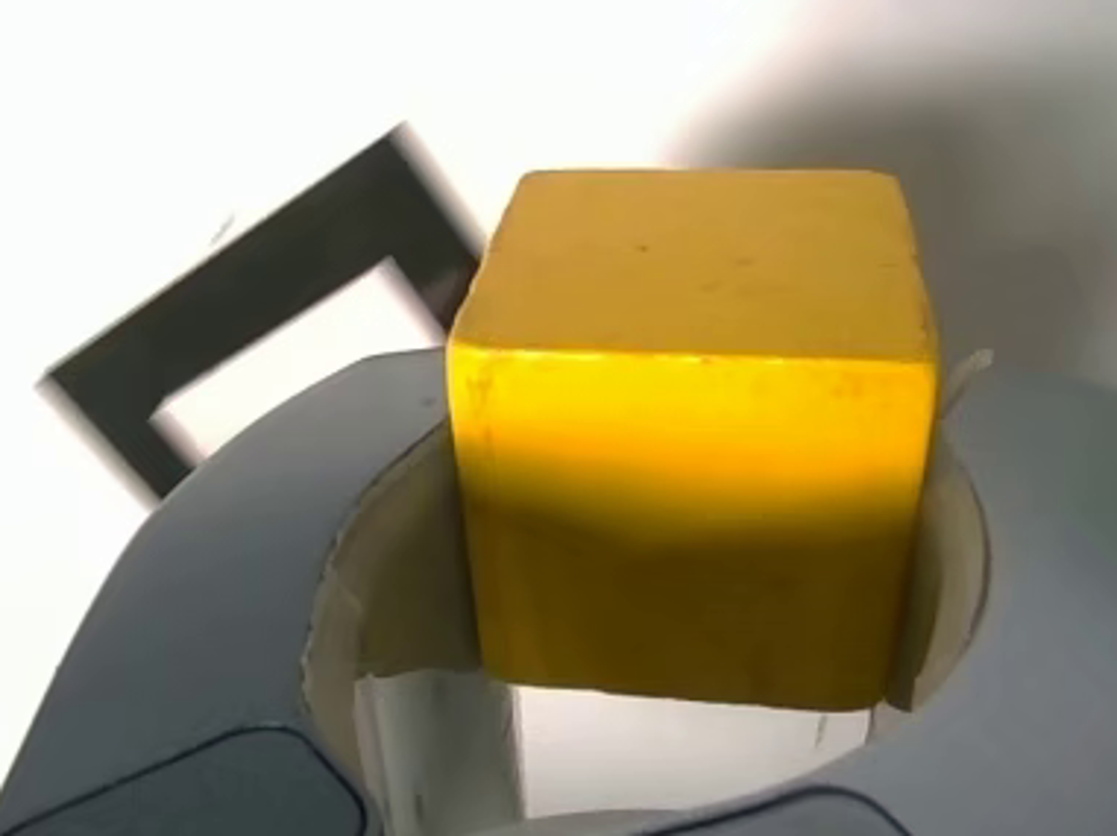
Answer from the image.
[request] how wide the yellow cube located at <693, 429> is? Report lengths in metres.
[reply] 0.039 metres.
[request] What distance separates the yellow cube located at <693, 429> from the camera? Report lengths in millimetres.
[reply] 93 millimetres.
